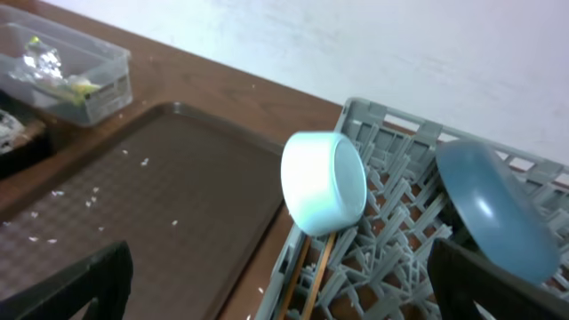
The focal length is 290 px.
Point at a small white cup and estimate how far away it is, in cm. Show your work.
Location: (323, 172)
Edges: (317, 132), (330, 232)
Size in the image = sqrt((330 - 317)**2 + (232 - 132)**2) = 101 px
True size ~ 10.2 cm
Distance = focal length * true size / size in the image = 290 * 10.2 / 101 = 29.3 cm
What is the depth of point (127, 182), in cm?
41.6
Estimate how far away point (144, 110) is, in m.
0.541
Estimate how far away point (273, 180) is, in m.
0.461
